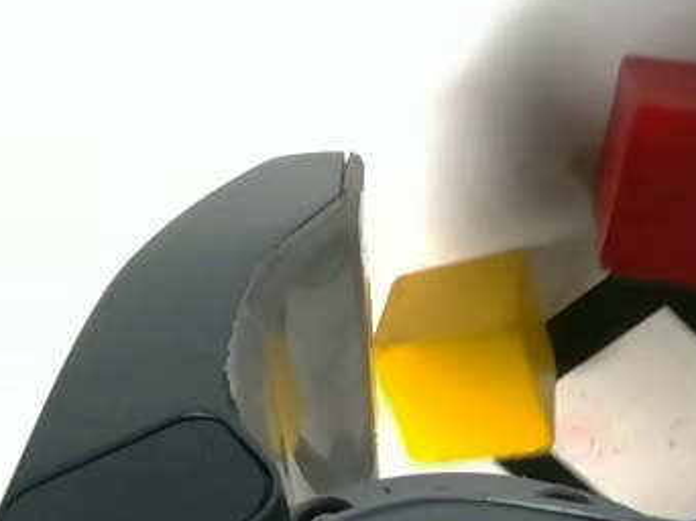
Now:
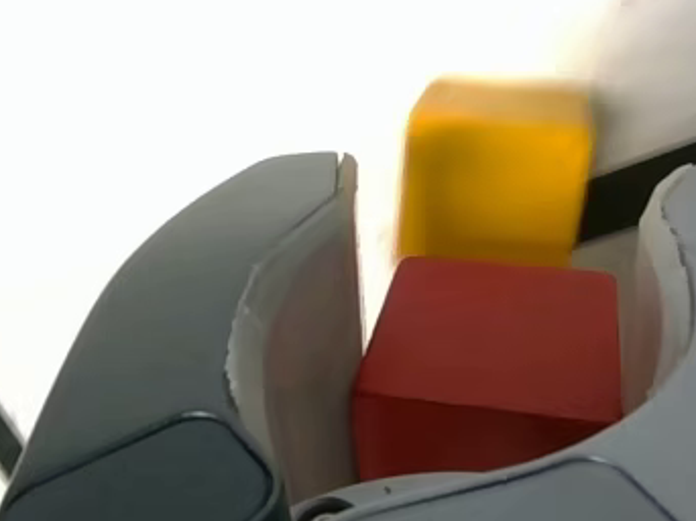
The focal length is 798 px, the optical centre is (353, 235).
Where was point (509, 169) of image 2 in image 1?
[464, 374]
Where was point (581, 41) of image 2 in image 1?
[499, 215]
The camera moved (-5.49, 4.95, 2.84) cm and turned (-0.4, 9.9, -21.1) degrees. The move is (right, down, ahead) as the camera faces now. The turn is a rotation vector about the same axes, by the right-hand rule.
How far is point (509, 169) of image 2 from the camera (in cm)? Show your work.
Match in image 1: (464, 374)
Lens distortion: small
With the camera's turn undone = (464, 374) rotated by (0.4, -9.9, 21.1) degrees = (272, 373)
Parallax in x = 272 - 509 = -237 px
Pixels from centre = 272 - 353 = -81 px
Depth = (focal length * move right - pixels from centre * move ahead) / parallax = (798 * (-5.49) - (-81) * 2.84) / (-237) = (-4381.02 - (-230.04)) / (-237) = -4150.98 / (-237) = 17.5 cm
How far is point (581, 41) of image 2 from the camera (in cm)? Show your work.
Match in image 1: (499, 215)
Lens distortion: small
With the camera's turn undone = (499, 215) rotated by (0.4, -9.9, 21.1) degrees = (361, 238)
Parallax in x = 361 - 581 = -220 px
Pixels from centre = 361 - 353 = 8 px
Depth = (focal length * move right - pixels from centre * move ahead) / parallax = (798 * (-5.49) - 8 * 2.84) / (-220) = (-4381.02 - 22.72) / (-220) = -4403.74 / (-220) = 20.0 cm
